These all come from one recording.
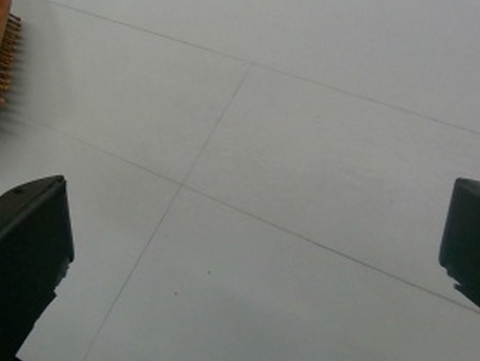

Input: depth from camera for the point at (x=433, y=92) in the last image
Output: 22.4 cm
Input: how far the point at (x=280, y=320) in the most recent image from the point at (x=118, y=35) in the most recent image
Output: 20.9 cm
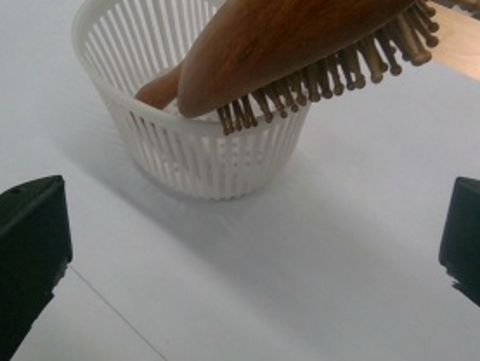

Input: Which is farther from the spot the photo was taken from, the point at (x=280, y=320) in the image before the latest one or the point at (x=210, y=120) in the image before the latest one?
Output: the point at (x=210, y=120) in the image before the latest one
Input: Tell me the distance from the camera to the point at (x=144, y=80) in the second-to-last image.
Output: 23.6 cm
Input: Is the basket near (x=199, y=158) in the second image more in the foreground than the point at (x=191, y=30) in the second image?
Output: yes
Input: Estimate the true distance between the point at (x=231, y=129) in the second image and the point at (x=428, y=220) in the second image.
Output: 16.1 cm
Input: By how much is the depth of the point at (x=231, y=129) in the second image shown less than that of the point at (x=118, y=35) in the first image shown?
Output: 9.7 cm
